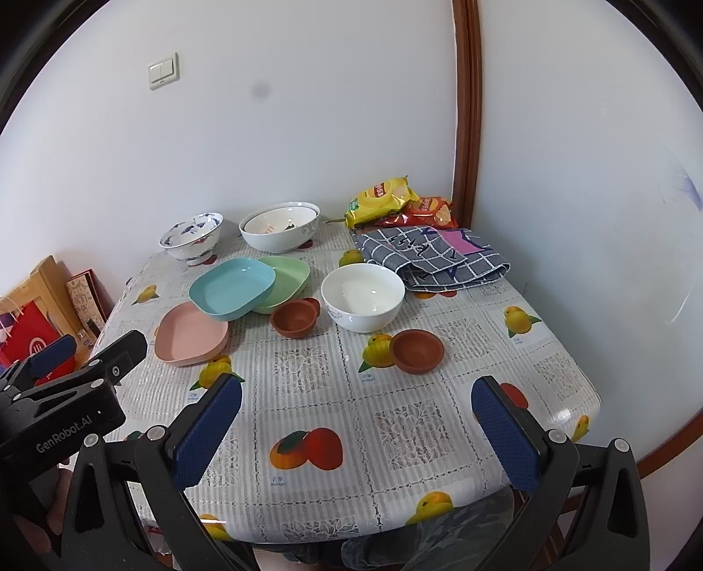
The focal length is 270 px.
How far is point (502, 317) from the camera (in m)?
0.42
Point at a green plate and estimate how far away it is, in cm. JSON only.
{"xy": [291, 272], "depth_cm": 52.4}
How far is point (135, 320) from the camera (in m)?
0.43
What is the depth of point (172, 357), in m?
0.36
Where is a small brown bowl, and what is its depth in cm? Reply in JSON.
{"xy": [416, 349], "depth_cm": 36.4}
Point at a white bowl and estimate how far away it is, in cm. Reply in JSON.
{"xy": [362, 296], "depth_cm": 44.3}
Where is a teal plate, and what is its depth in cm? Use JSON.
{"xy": [235, 286], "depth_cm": 43.9}
